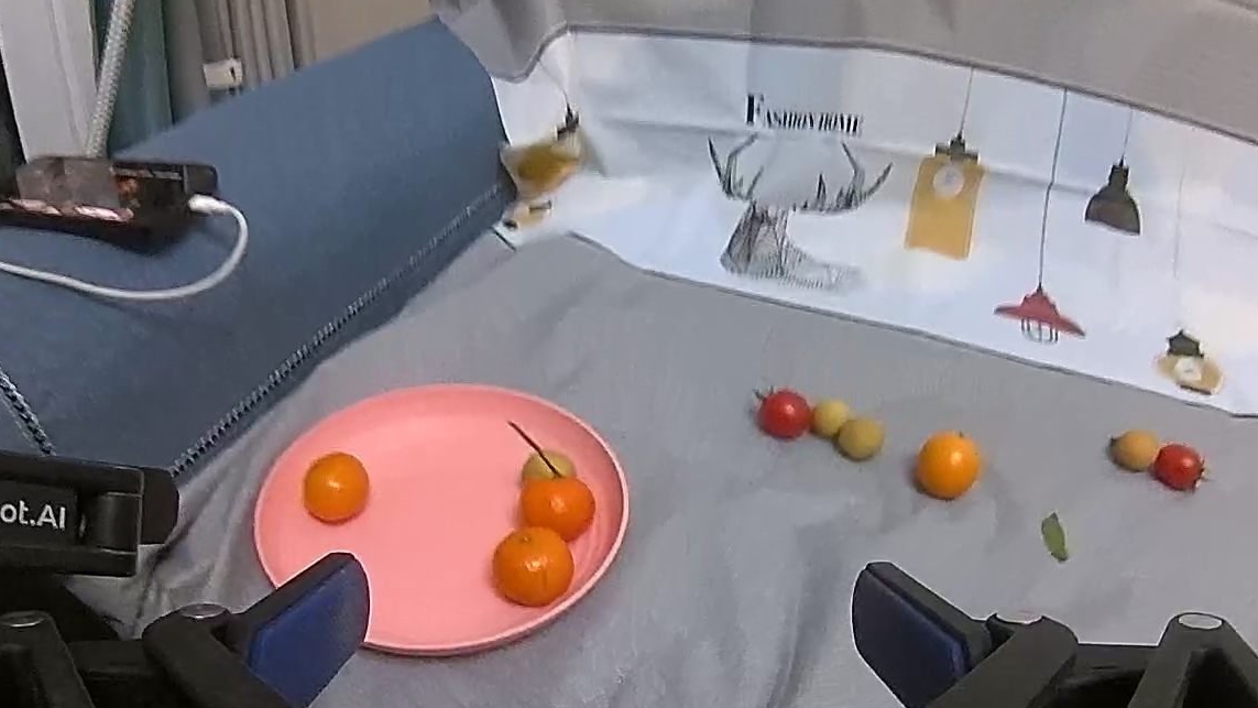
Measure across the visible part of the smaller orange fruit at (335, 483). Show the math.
Physical size: about 3.8 cm
Edge pixels: (335, 451), (335, 523)
Apparent size = 523 - 451 = 72 px
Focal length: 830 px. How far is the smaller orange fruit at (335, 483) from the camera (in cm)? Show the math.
Depth = focal length * physical size / apparent size = 830 * 3.8 / 72 = 43.8 cm
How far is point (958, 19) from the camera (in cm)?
63.0
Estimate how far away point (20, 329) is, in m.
0.333
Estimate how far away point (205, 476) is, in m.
0.426
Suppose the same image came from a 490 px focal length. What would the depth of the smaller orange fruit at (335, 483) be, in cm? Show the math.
Depth = focal length * physical size / apparent size = 490 * 3.8 / 72 = 25.9 cm
